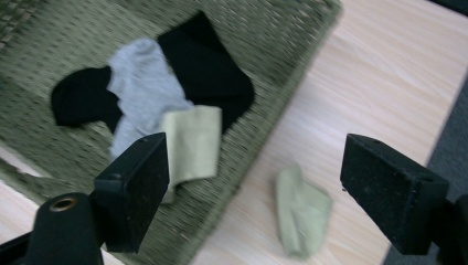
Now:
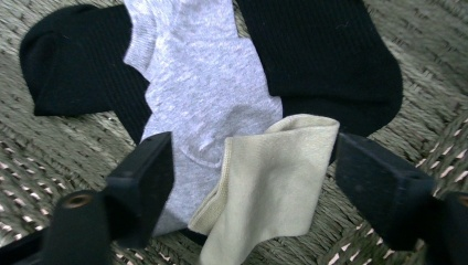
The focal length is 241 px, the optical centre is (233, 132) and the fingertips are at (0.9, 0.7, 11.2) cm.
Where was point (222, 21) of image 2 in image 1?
[159, 68]
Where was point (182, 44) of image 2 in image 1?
[139, 80]
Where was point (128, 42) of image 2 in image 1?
[110, 80]
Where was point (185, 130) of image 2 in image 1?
[140, 118]
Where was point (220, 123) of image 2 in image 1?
[158, 114]
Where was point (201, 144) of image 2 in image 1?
[148, 124]
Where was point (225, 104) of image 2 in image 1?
[161, 105]
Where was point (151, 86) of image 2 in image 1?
[123, 100]
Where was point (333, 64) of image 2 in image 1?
[216, 82]
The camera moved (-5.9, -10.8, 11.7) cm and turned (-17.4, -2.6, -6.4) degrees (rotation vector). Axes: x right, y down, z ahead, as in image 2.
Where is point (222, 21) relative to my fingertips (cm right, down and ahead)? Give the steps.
Same point in image 1: (159, 68)
Lens distortion: small
With the camera's turn undone = (159, 68) rotated by (17.4, 2.6, 6.4) degrees = (174, -27)
Shift in x = 174 - 222 = -48 px
Pixels from centre = 174 - 233 = -59 px
Depth = (focal length × move right - pixels from centre × move ahead) / shift = (241 × (-5.9) - (-59) × 11.7) / (-48) = (-1421.9 - (-690.3)) / (-48) = -731.6 / (-48) = 15.2 cm
Right of the camera = (x - centre x) × depth / focal length = (222 - 233) × 15.2 / 241 = -0.7 cm
Down from the camera = (y - centre y) × depth / focal length = (21 - 132) × 15.2 / 241 = -7.0 cm
From the fingertips = (right, down, depth) - fingertips = (-0.7, -7.0, 15.2) - (0.9, 0.7, 11.2) = (-1.6, -7.7, 4.0) cm
Between the fingers? no
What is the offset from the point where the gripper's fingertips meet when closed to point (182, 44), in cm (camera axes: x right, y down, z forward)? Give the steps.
Same point in image 1: (139, 80)
Lens distortion: small
With the camera's turn undone = (139, 80) rotated by (17.4, 2.6, 6.4) degrees = (152, -14)
Shift in y = -14 - 44 = -58 px
Pixels from centre = -14 - 132 = -146 px
Depth = (focal length × move down - pixels from centre × move ahead) / shift = (241 × (-10.8) - (-146) × 11.7) / (-58) = (-2602.8 - (-1708.2)) / (-58) = -894.6 / (-58) = 15.4 cm
Right of the camera = (x - centre x) × depth / focal length = (182 - 233) × 15.4 / 241 = -3.3 cm
Down from the camera = (y - centre y) × depth / focal length = (44 - 132) × 15.4 / 241 = -5.6 cm
From the fingertips = (right, down, depth) - fingertips = (-3.3, -5.6, 15.4) - (0.9, 0.7, 11.2) = (-4.2, -6.3, 4.2) cm
Between the fingers? no
